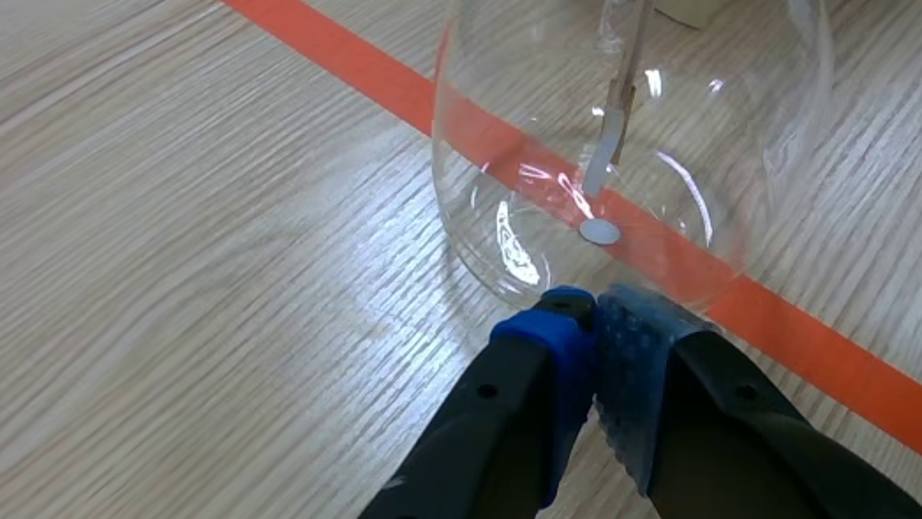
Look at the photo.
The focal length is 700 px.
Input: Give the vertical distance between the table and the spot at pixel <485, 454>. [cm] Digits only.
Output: 9.2
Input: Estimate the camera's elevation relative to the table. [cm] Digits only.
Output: 16.9
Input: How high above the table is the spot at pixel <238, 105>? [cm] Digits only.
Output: 0.0
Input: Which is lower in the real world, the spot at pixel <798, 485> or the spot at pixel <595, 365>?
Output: spot at pixel <595, 365>
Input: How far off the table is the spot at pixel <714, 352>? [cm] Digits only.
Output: 8.2
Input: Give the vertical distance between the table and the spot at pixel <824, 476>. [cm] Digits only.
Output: 10.0
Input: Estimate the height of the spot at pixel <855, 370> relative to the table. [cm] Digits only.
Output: 0.0
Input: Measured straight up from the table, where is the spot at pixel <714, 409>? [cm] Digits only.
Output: 8.7
